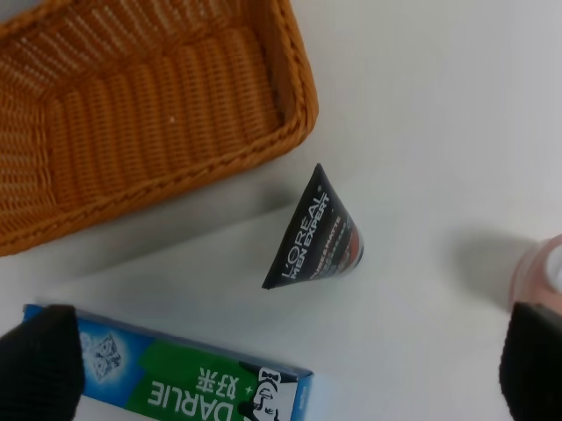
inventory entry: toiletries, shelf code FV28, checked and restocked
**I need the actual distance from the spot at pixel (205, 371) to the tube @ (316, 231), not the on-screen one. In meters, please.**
roughly 0.145 meters

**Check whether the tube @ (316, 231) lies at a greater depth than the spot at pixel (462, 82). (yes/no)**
no

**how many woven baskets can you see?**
just one

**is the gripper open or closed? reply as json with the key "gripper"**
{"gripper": "open"}

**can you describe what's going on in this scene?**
a gripper with two dark fingers is above a pale surface. there's a brown woven basket at the top left, a black l'oreal men expert container in the middle and a green and blue darlie package below it. part of a pinkish item shows at the right edge.

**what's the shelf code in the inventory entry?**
FV28

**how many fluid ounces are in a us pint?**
there are 16 us fluid ounces in a us pint.

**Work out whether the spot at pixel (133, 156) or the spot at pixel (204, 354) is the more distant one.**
Looks like the spot at pixel (133, 156).

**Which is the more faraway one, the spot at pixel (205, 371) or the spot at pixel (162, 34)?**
The farther one is the spot at pixel (162, 34).

